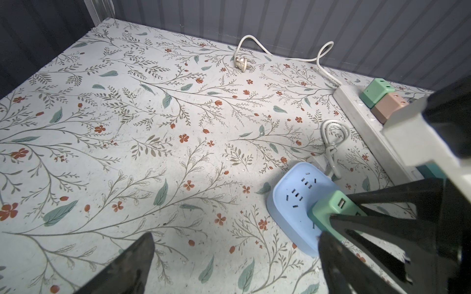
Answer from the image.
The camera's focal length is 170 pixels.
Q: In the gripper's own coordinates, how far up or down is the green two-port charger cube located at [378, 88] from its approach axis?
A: up by 37 millimetres
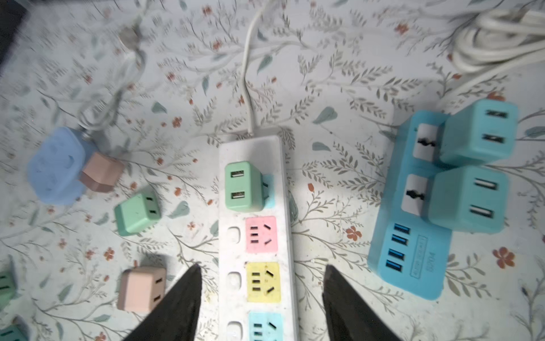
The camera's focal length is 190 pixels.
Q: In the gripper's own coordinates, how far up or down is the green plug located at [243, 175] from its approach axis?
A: up by 3 millimetres
